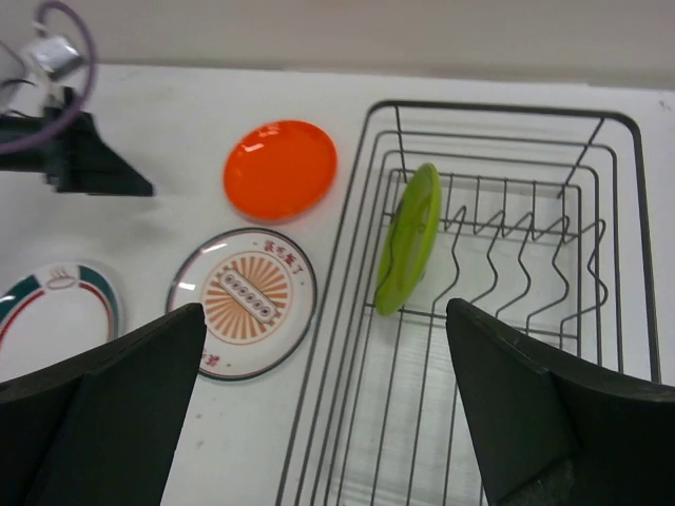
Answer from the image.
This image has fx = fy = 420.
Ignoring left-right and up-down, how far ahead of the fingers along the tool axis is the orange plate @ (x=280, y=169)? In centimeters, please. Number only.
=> 35.8
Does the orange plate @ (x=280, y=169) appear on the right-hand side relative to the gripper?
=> no
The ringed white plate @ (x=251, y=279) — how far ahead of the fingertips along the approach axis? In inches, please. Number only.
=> 8.3
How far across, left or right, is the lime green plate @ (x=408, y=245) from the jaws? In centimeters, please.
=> 6.6 right
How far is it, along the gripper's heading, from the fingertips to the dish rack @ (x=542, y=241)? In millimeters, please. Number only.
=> 221
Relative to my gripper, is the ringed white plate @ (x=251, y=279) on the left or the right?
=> left
